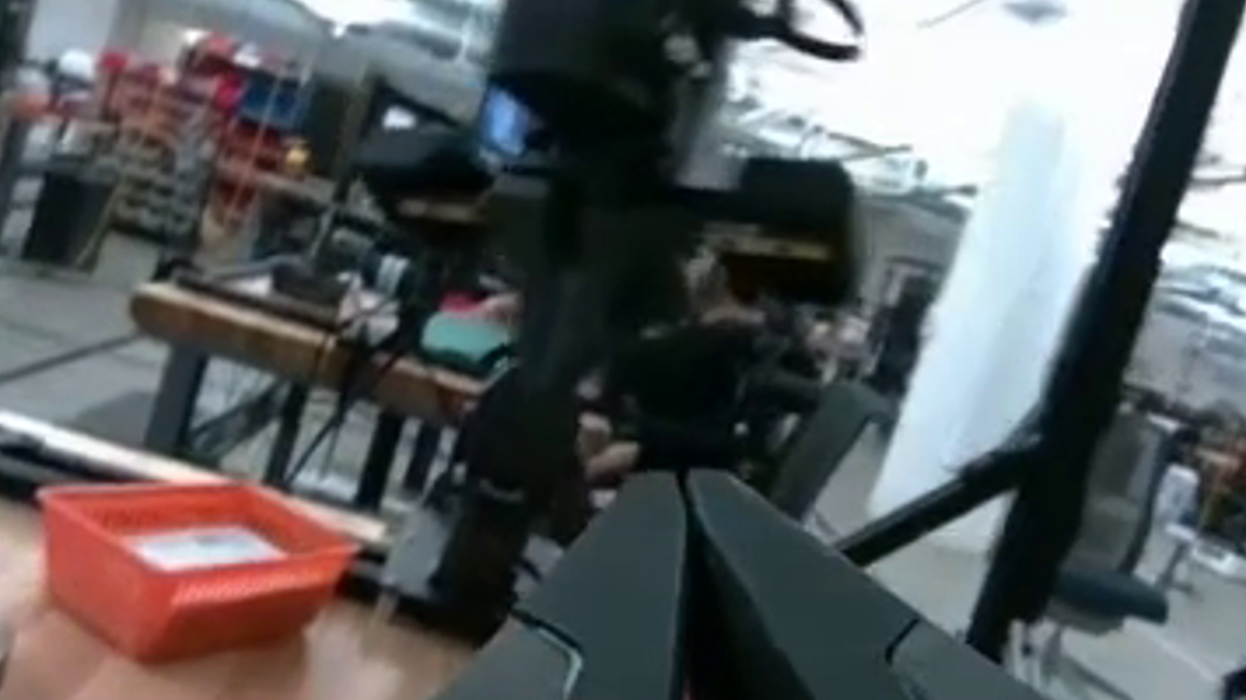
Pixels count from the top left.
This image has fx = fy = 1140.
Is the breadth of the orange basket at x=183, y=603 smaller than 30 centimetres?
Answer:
yes
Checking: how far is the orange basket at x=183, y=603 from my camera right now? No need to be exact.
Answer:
That's 24 inches.
